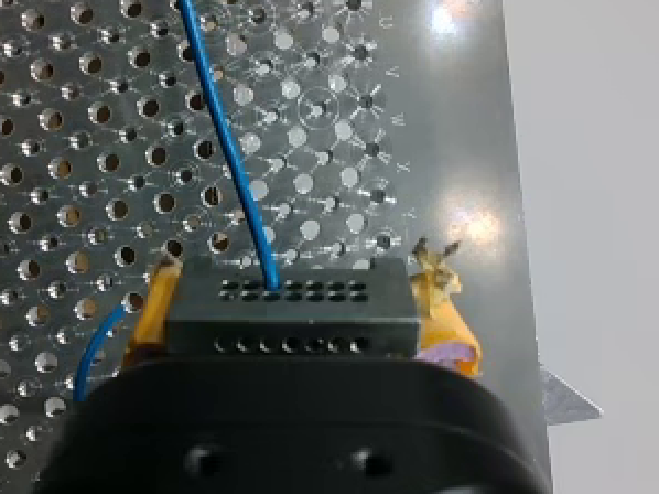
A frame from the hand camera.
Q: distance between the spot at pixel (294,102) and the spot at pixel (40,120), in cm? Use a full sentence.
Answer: The spot at pixel (294,102) and the spot at pixel (40,120) are 10.9 centimeters apart.
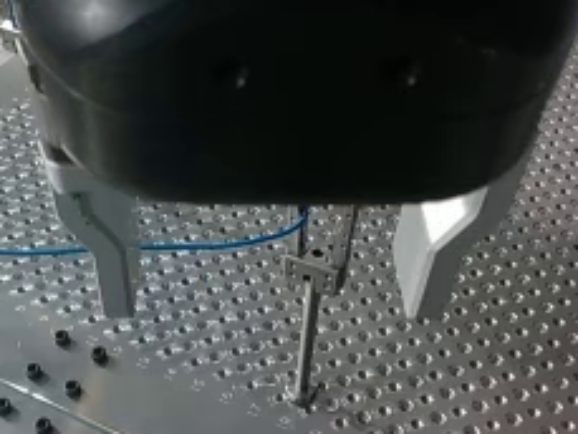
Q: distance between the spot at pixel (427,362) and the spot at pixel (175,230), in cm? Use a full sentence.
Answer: The spot at pixel (427,362) and the spot at pixel (175,230) are 21.2 centimeters apart.
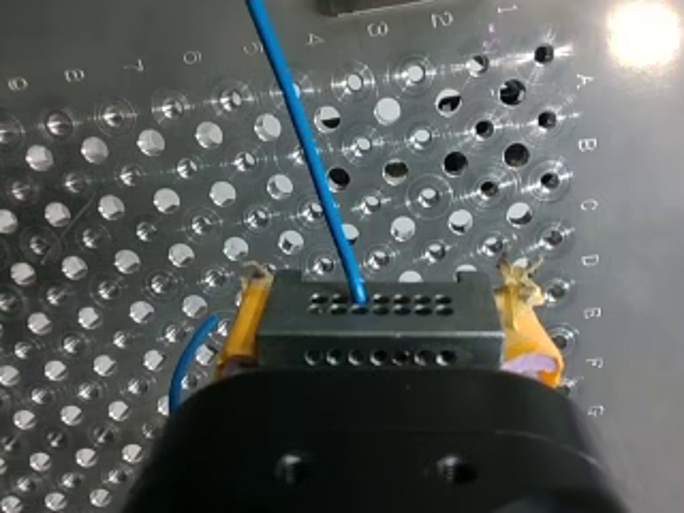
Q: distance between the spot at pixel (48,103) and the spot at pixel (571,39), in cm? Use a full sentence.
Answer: The spot at pixel (48,103) and the spot at pixel (571,39) are 17.6 centimeters apart.
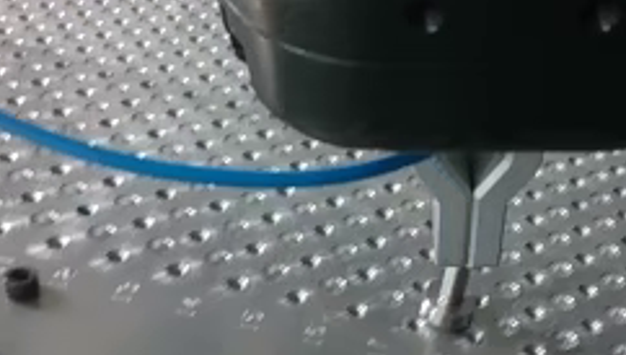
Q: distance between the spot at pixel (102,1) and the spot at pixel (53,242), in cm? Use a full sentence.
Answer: The spot at pixel (102,1) and the spot at pixel (53,242) are 21.5 centimeters apart.
